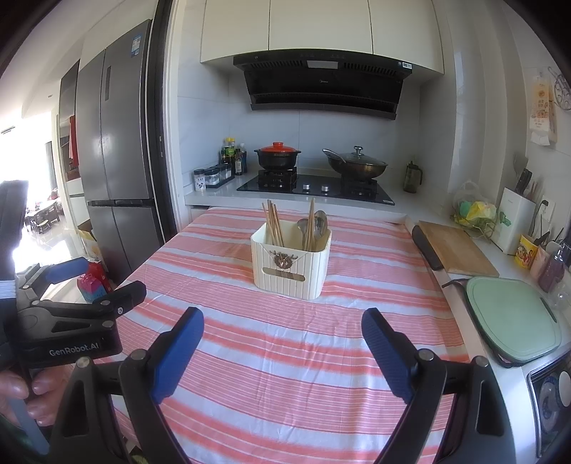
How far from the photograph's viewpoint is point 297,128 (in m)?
1.25

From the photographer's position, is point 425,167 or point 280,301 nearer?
point 280,301

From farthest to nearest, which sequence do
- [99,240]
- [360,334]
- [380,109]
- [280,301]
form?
[99,240], [380,109], [280,301], [360,334]

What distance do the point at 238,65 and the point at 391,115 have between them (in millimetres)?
894

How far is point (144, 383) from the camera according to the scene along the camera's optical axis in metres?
0.06

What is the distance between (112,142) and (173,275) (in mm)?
984

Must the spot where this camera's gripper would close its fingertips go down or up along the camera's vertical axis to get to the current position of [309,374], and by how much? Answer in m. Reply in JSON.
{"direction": "down", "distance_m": 0.174}

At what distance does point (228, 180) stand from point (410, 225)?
96.3 cm

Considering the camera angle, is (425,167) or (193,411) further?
(425,167)

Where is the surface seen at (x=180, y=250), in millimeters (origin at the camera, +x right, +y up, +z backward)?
(-321, -13, -641)

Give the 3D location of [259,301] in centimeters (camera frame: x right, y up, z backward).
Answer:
(-4.8, -12.0, -47.0)

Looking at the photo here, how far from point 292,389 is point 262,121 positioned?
1.43 metres

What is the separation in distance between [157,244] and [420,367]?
128.5 cm

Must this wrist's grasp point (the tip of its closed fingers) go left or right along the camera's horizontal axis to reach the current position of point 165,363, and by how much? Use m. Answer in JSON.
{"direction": "left", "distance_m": 0.047}

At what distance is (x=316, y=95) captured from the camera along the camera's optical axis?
1.01 meters

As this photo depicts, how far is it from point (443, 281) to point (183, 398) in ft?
2.05

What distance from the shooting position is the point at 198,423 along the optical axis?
8.90 inches

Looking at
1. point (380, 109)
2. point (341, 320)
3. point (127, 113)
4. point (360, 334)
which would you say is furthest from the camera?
point (380, 109)

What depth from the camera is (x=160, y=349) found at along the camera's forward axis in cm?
7.4

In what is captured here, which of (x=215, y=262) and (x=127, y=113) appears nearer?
(x=215, y=262)

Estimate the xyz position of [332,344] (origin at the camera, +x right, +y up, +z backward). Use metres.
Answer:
(0.094, -0.181, -0.371)

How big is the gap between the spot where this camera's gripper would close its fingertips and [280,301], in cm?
34.9

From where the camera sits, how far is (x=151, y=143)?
797mm

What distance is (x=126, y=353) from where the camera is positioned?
311 millimetres

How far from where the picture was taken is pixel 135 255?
1204mm

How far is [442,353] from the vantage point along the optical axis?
0.31 meters

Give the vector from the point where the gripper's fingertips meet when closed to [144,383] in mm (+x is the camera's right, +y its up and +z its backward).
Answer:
(-50, -12, 74)
